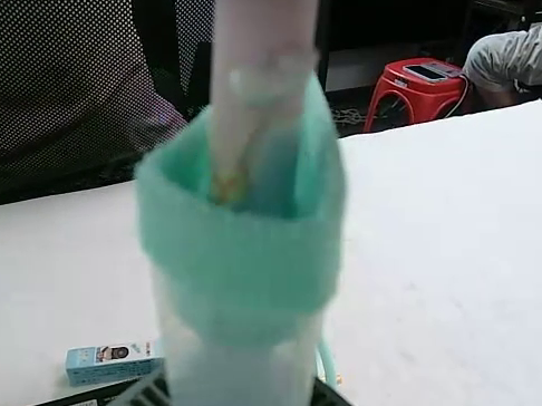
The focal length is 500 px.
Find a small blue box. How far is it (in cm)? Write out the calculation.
Pixel: (133, 359)
Edge pixels: (112, 345), (116, 381)
Apparent size = sqrt((116 - 112)^2 + (381 - 345)^2) = 36 px
Real size: about 2.1 cm
Depth = focal length * real size / apparent size = 500 * 2.1 / 36 = 29.2 cm
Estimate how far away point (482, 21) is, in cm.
186.3
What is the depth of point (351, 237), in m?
0.434
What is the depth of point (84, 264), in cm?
39.4
